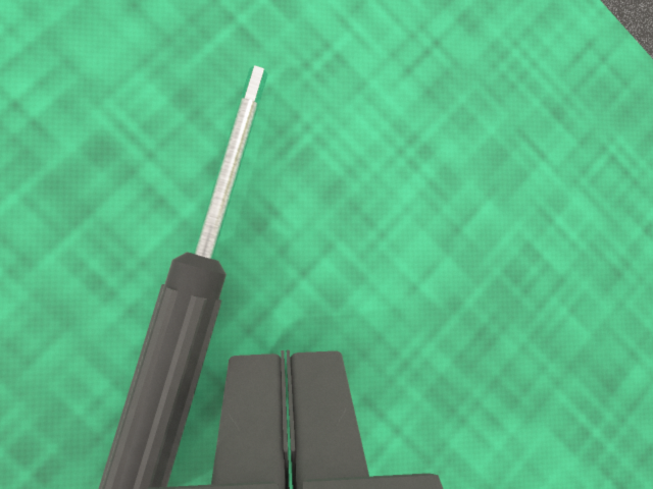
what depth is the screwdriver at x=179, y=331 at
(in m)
0.089 m
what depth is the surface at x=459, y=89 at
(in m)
0.128 m
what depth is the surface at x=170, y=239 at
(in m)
0.104 m
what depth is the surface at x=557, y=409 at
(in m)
0.129 m
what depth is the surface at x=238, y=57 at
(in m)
0.111 m
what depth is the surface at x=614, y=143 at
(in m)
0.140 m
